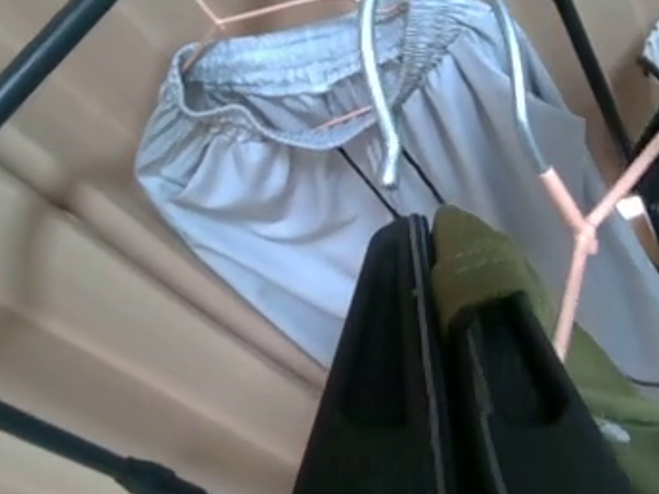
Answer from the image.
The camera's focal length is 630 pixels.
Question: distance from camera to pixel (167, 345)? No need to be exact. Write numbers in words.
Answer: seventy-nine centimetres

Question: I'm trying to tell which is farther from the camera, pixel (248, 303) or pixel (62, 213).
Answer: pixel (248, 303)

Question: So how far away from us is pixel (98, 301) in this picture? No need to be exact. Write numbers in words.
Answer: seventy-two centimetres

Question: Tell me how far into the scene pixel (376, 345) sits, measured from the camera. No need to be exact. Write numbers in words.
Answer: ten centimetres

